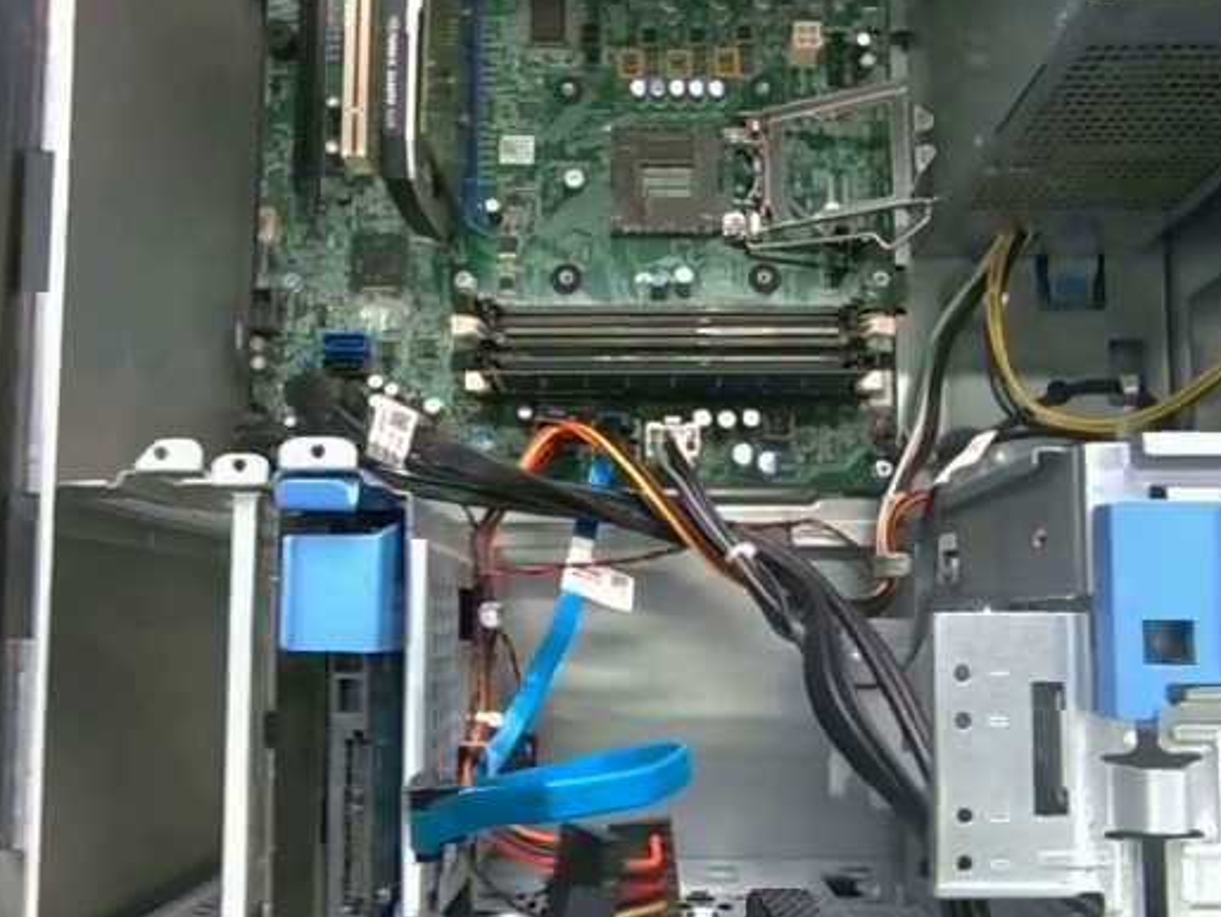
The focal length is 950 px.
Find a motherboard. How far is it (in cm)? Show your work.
Pixel: (621, 214)
Opposite edges: (260, 213), (894, 243)
Size in the image = √((894 - 260)² + (243 - 213)²) = 635 px
Physical size ≈ 24.2 cm
Depth = focal length · physical size / size in the image = 950 · 24.2 / 635 = 36.2 cm
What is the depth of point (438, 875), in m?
0.242
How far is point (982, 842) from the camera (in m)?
0.201
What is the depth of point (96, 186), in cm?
24.7
